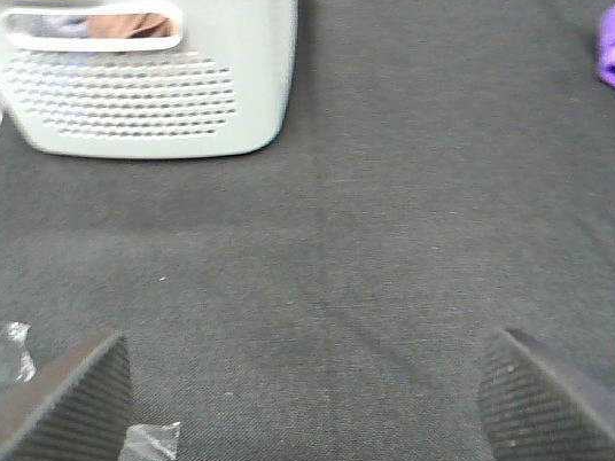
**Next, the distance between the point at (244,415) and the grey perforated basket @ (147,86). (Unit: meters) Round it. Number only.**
0.25

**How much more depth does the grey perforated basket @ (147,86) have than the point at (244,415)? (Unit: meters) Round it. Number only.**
0.07

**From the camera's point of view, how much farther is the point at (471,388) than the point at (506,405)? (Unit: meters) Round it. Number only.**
0.26

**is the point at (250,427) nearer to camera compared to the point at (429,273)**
yes

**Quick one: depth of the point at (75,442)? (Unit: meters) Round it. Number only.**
0.09

